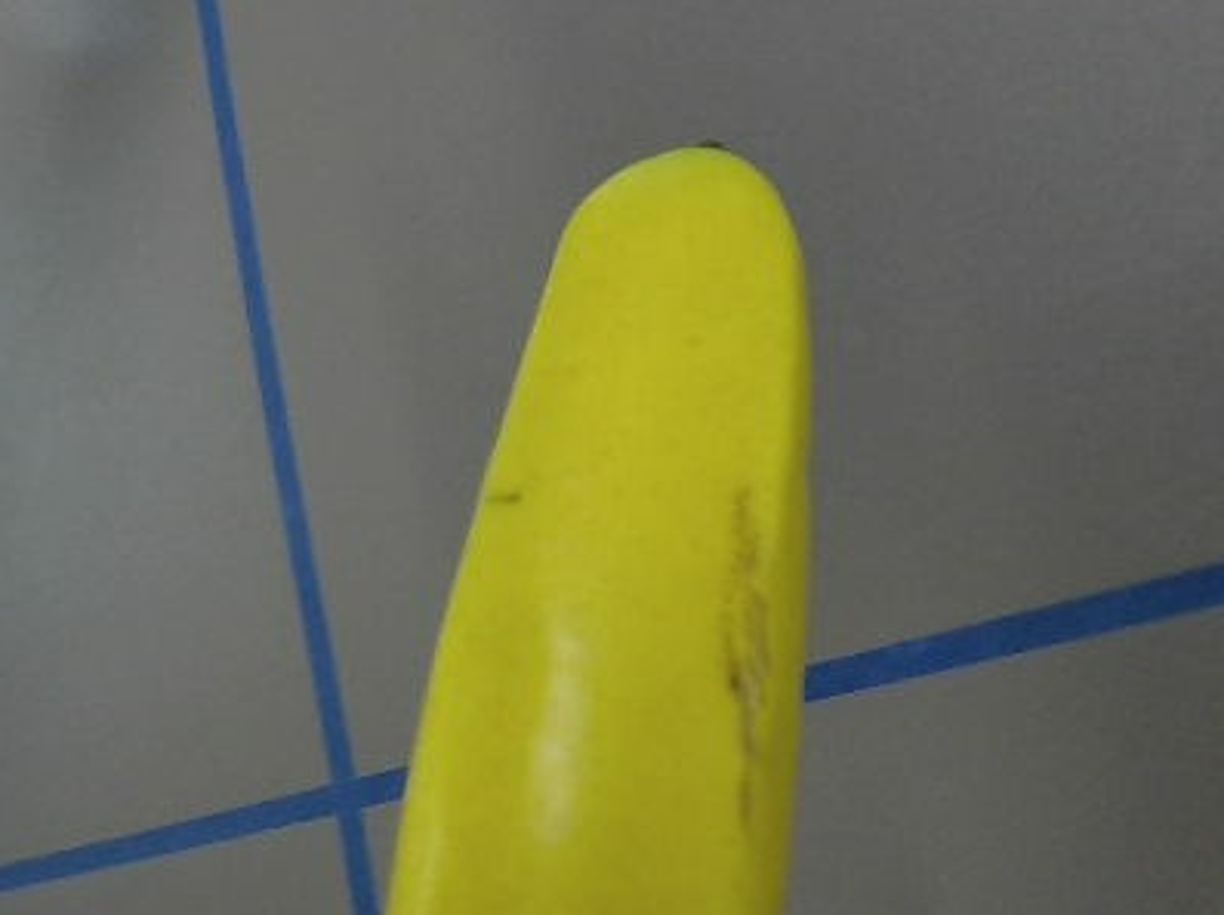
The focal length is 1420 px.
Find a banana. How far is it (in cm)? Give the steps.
Location: (599, 811)
Edge pixels: (432, 671), (797, 714)
Span in the image = √((797 − 432)² + (714 − 671)²) = 368 px
Physical span ≈ 3.8 cm
Distance = focal length × physical span ÷ span in the image = 1420 × 3.8 ÷ 368 = 14.7 cm
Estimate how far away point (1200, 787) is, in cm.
33.5
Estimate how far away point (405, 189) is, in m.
0.495
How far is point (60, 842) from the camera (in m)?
0.540
